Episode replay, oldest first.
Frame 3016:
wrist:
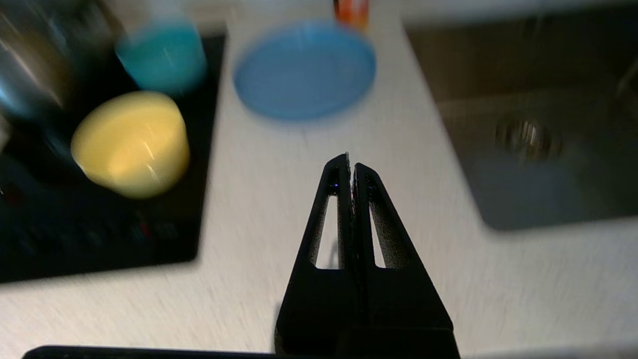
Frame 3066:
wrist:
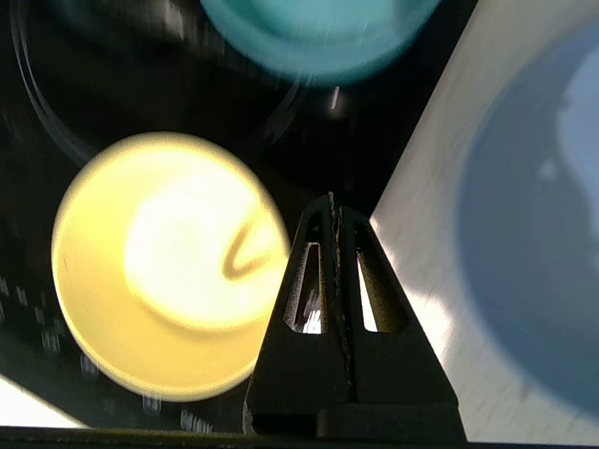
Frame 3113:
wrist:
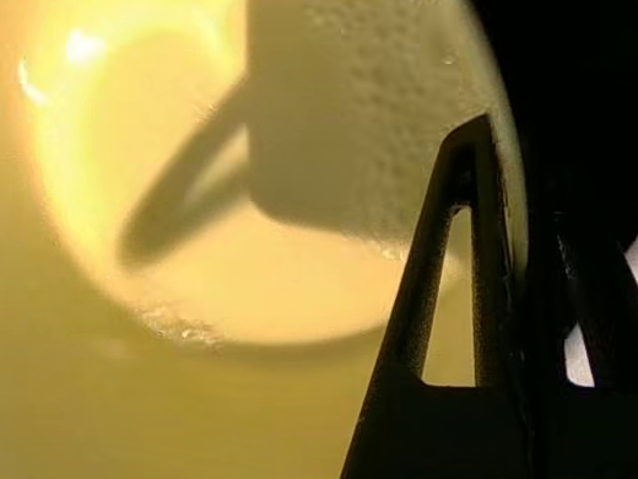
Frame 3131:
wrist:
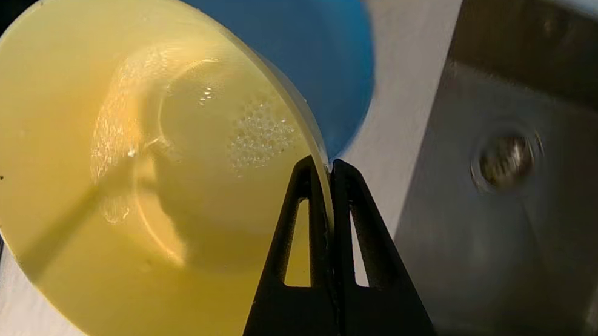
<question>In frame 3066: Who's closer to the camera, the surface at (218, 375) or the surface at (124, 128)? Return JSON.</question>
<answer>{"estimate": "surface at (218, 375)"}</answer>
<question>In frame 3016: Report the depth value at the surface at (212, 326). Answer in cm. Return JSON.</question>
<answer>{"estimate_cm": 31.4}</answer>
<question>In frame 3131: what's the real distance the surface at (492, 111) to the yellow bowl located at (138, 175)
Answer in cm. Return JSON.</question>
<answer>{"estimate_cm": 55.3}</answer>
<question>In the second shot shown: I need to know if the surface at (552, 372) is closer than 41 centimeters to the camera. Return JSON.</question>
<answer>{"estimate": true}</answer>
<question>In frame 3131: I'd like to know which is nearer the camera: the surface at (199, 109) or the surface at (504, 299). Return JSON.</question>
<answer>{"estimate": "surface at (199, 109)"}</answer>
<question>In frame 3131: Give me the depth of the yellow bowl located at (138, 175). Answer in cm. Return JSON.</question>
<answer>{"estimate_cm": 18.6}</answer>
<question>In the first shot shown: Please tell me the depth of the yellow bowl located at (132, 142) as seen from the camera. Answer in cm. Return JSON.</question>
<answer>{"estimate_cm": 44.0}</answer>
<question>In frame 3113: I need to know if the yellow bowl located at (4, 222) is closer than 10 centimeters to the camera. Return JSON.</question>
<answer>{"estimate": false}</answer>
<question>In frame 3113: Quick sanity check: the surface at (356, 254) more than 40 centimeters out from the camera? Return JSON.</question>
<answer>{"estimate": false}</answer>
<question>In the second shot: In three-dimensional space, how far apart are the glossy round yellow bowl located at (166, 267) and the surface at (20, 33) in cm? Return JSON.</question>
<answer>{"estimate_cm": 16.5}</answer>
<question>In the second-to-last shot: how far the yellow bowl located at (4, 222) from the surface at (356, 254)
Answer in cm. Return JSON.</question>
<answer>{"estimate_cm": 7.3}</answer>
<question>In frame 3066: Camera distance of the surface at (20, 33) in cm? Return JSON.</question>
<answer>{"estimate_cm": 23.9}</answer>
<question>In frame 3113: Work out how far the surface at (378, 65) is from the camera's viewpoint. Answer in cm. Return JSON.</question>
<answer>{"estimate_cm": 15.4}</answer>
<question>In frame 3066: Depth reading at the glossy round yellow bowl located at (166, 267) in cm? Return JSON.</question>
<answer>{"estimate_cm": 22.6}</answer>
